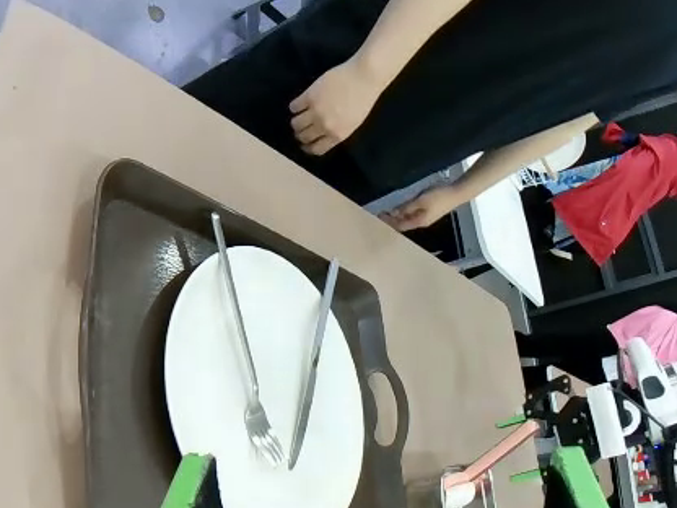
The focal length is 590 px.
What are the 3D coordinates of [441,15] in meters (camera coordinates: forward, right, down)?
(0.601, 0.108, -0.260)

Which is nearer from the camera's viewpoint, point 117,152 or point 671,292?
point 117,152

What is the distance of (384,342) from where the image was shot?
0.670m

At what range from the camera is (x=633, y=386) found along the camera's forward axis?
1.920 feet

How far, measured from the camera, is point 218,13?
2255 millimetres

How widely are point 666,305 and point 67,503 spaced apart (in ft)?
14.620

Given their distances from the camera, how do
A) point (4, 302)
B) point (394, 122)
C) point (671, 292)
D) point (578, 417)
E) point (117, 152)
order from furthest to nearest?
1. point (671, 292)
2. point (394, 122)
3. point (578, 417)
4. point (117, 152)
5. point (4, 302)

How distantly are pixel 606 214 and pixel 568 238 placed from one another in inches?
15.28

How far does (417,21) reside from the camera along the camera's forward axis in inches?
23.70

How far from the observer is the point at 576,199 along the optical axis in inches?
80.73

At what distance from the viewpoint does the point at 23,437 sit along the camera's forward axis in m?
0.303

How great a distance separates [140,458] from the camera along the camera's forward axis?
367mm

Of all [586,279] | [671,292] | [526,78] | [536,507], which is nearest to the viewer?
[526,78]

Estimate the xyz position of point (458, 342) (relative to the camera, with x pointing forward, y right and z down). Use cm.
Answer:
(93.9, 19.4, 14.3)

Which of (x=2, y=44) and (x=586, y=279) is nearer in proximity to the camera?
(x=2, y=44)

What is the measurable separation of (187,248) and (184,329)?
79 mm

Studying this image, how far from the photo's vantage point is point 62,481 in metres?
0.315

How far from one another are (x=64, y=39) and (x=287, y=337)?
0.323 metres

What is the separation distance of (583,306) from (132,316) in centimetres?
443.8

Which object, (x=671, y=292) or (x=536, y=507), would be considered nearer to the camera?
(x=536, y=507)

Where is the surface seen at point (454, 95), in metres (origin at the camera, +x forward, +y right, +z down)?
(0.714, 0.143, -0.200)

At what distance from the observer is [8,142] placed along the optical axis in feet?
1.160

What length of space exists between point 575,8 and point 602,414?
1.491 feet
